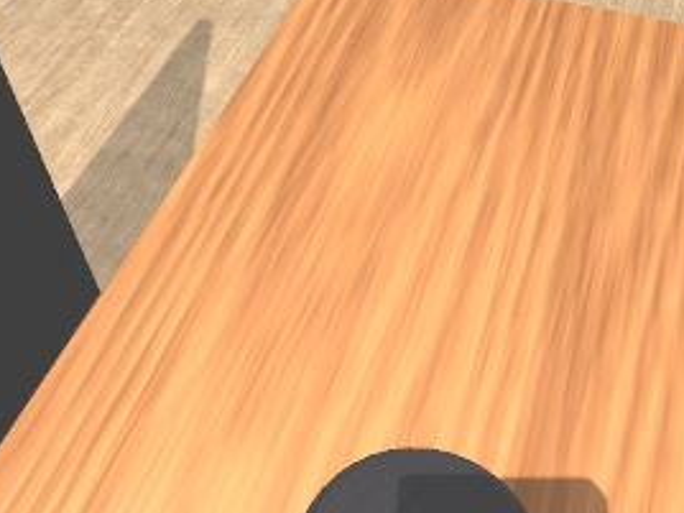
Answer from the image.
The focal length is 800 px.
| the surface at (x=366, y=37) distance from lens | 51.2 cm |
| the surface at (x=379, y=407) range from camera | 33.7 cm |
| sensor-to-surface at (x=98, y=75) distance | 185.0 cm |
